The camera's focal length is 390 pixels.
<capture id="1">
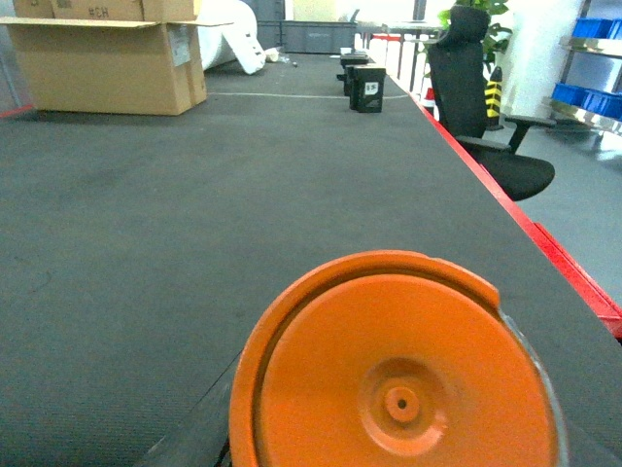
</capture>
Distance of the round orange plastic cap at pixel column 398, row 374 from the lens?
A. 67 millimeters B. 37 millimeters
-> A
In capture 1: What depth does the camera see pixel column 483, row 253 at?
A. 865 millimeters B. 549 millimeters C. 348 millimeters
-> B
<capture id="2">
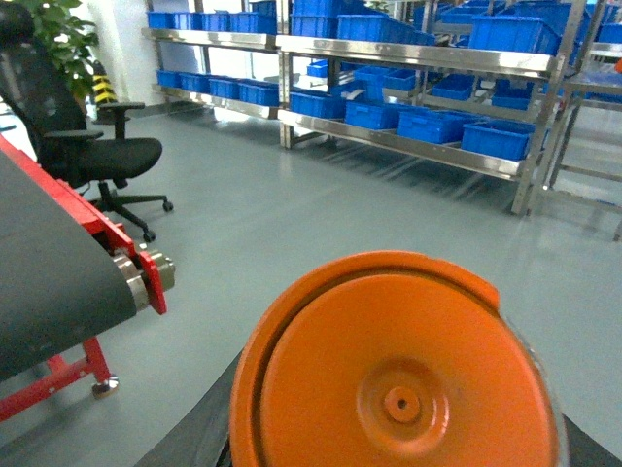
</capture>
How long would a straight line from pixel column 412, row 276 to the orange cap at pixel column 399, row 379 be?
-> 20 millimeters
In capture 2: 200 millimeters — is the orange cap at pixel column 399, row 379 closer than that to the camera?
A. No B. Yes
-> B
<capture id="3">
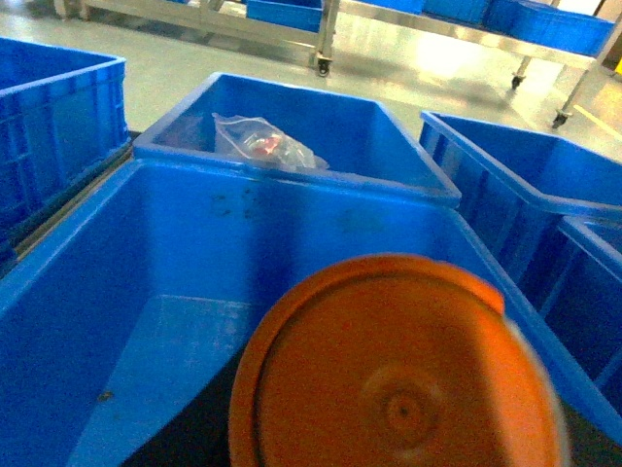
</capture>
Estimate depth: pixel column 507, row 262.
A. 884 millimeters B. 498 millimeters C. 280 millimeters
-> B
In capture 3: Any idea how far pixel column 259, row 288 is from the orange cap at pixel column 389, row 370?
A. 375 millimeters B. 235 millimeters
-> A
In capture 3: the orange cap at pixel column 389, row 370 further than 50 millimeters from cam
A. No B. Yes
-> B
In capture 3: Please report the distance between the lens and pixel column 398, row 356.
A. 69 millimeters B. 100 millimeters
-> A
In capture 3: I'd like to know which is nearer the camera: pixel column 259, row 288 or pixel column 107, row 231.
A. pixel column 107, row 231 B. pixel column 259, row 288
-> A
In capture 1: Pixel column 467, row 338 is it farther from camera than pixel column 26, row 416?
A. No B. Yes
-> A
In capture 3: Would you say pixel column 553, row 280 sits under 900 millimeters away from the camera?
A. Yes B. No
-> A
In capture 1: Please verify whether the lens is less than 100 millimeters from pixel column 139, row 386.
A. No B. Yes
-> A
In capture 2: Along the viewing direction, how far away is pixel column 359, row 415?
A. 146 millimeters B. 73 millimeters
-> B
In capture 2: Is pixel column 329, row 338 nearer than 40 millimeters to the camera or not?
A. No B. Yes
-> A
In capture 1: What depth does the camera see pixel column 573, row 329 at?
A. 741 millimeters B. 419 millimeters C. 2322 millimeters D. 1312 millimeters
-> B
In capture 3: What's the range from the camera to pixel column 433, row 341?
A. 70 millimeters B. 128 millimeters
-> A
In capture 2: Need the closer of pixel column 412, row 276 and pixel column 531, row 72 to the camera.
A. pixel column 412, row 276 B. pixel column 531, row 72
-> A
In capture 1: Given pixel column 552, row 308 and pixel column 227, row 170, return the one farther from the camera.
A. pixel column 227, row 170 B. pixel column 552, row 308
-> A
